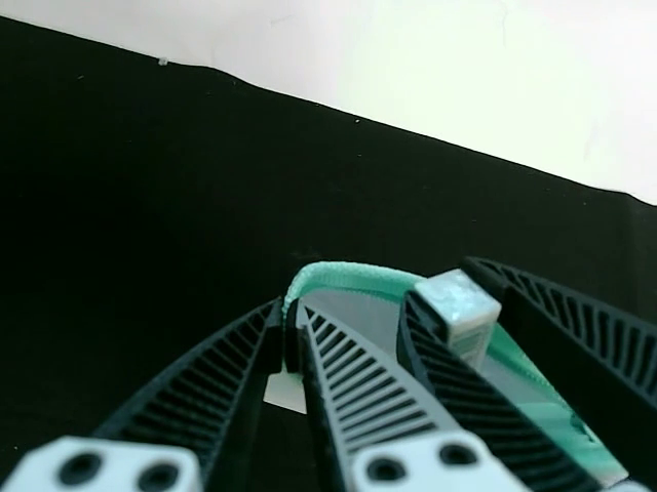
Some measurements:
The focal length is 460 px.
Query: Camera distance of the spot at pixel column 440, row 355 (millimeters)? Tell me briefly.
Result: The z-distance from the camera to the spot at pixel column 440, row 355 is 108 mm.
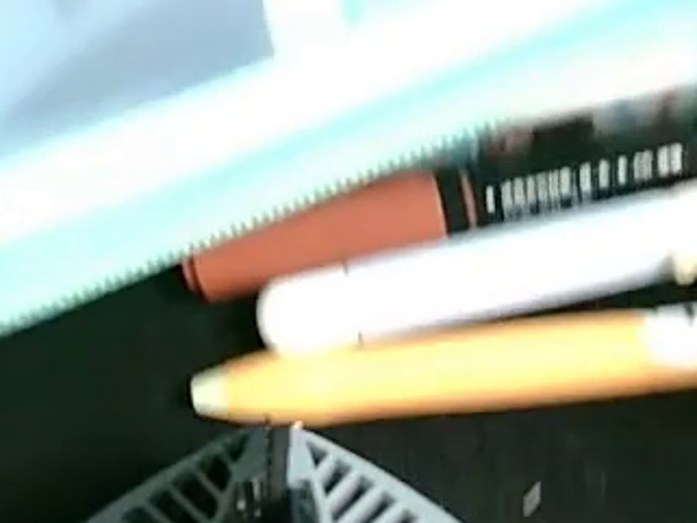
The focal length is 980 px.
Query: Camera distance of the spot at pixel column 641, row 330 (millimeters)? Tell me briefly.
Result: The z-distance from the camera to the spot at pixel column 641, row 330 is 149 mm.
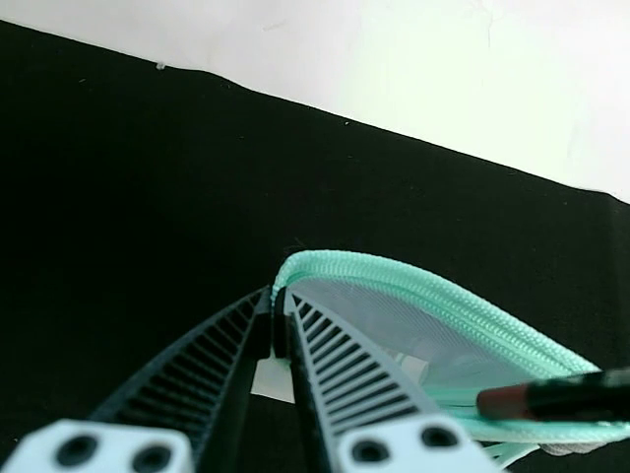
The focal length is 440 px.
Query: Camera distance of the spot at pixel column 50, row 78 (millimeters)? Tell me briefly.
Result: The z-distance from the camera to the spot at pixel column 50, row 78 is 270 mm.
